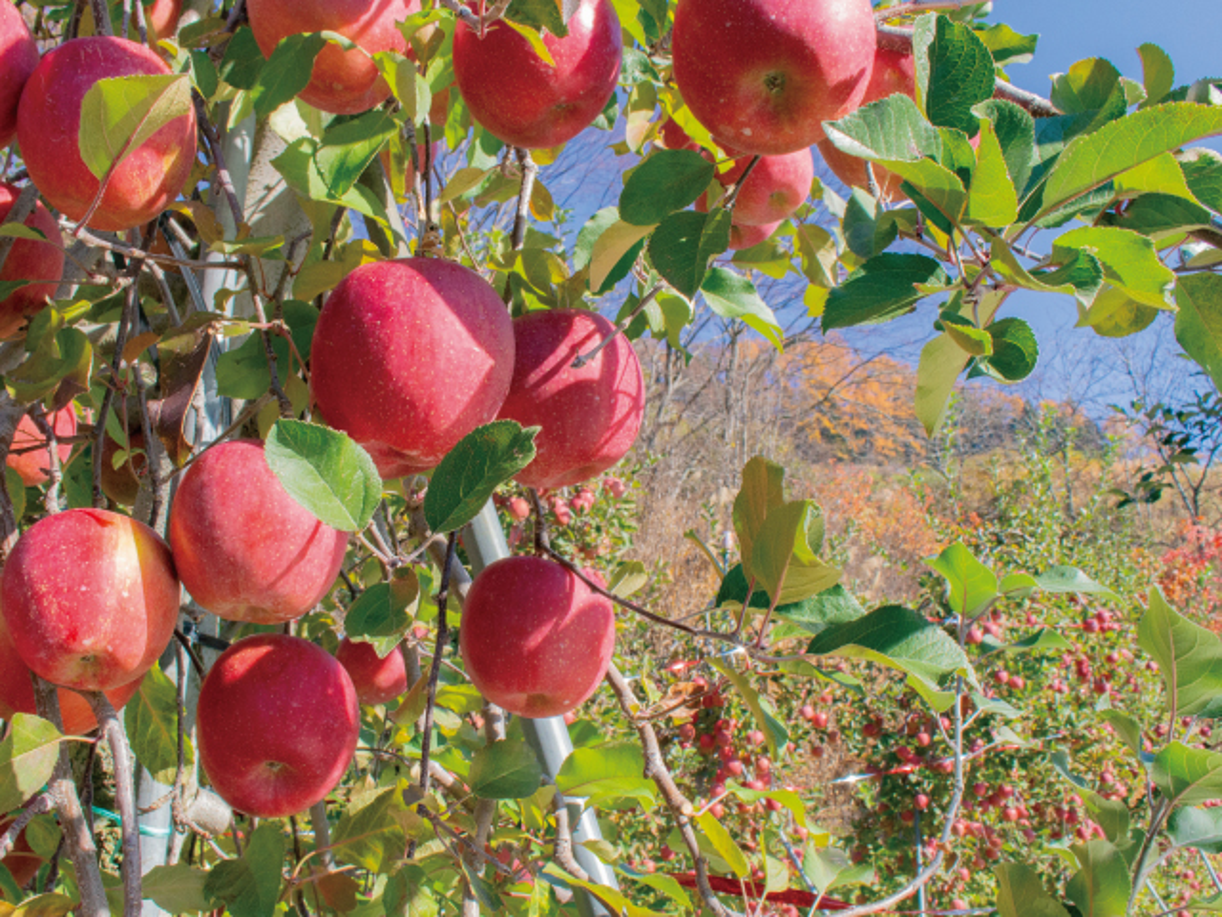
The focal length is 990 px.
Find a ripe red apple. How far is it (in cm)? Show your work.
Position in the image: (411, 360)
Edges: (369, 453), (455, 264)
Size in pixels = sqrt((455 - 369)^2 + (453 - 264)^2) = 208 px
True size ≈ 9.5 cm
Depth = focal length * true size / size in pixels = 990 * 9.5 / 208 = 45.2 cm
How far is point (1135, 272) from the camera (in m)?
0.371
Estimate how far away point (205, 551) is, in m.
0.452
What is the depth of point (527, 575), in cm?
59.6
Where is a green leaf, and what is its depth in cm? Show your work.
Position in the image: (896, 644)
Edges: (818, 635), (967, 658)
Size in pixels = sqrt((967 - 818)^2 + (658 - 635)^2) = 151 px
True size ≈ 6.9 cm
Depth = focal length * true size / size in pixels = 990 * 6.9 / 151 = 45.2 cm
